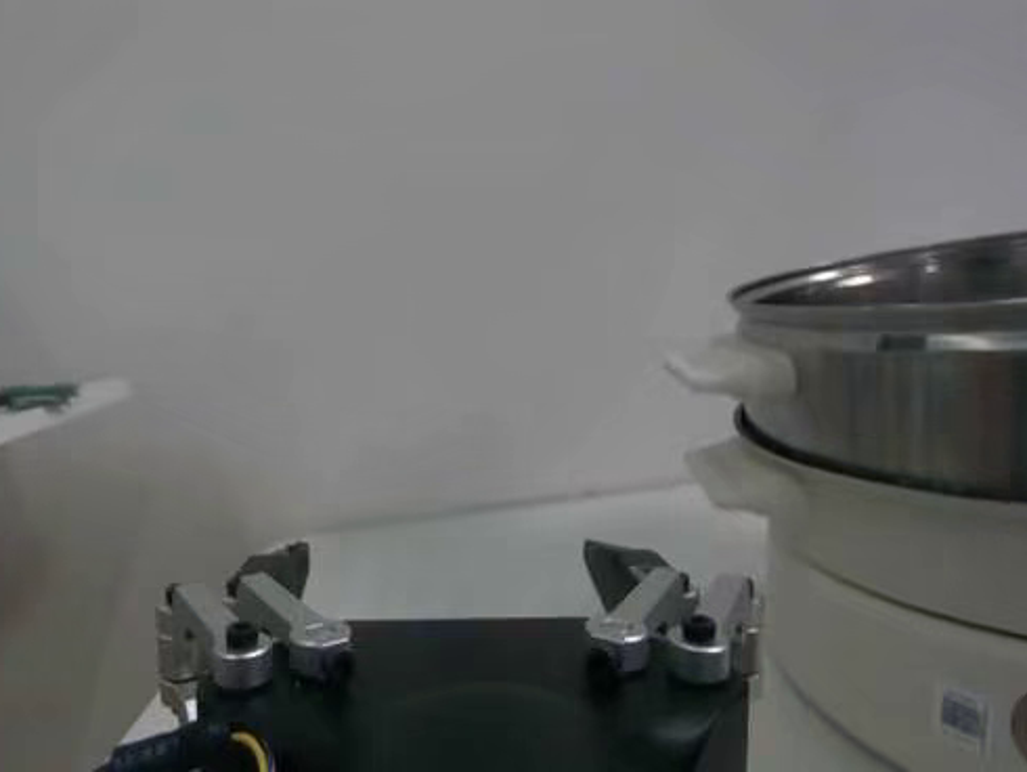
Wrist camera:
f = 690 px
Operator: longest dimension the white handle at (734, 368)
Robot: 65 millimeters
